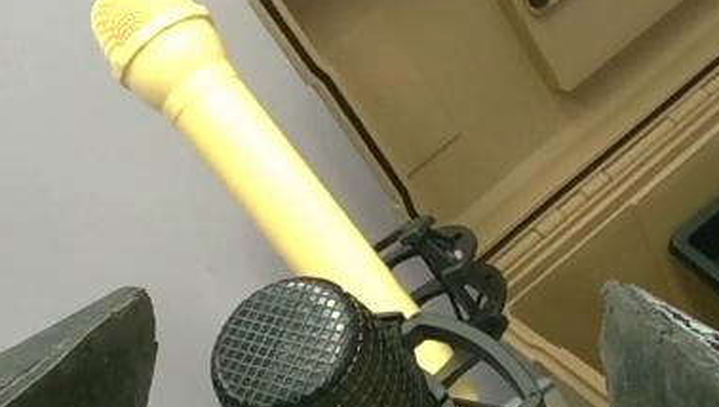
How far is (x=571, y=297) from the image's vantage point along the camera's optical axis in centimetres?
51.6

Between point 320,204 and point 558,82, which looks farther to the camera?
point 558,82

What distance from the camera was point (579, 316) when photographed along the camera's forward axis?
1.720ft

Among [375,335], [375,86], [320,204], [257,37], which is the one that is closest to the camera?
[375,335]

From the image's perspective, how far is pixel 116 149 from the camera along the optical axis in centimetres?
54.7

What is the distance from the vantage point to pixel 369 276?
33.7cm

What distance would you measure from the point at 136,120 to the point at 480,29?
9.05 inches

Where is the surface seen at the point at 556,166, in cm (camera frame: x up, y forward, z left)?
(2.4, 53.8, -12.9)

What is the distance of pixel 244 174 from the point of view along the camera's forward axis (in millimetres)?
341

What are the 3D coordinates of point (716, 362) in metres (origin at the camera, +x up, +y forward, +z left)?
(-0.020, 0.102, -0.044)

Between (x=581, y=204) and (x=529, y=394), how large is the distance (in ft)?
1.01

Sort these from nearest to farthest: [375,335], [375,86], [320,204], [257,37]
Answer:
[375,335] < [320,204] < [375,86] < [257,37]

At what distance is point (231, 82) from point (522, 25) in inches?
9.07

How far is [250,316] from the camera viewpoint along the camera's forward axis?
0.18m

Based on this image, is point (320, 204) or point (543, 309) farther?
point (543, 309)

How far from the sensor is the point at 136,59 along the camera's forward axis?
0.34m

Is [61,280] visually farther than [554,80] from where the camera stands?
Yes

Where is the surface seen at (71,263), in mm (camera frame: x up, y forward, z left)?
(-41, 569, 197)

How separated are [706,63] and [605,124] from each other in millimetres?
79

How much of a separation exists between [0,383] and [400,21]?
1.388 ft

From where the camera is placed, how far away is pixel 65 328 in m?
0.12

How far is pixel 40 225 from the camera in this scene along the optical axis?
0.55m

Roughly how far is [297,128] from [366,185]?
67mm
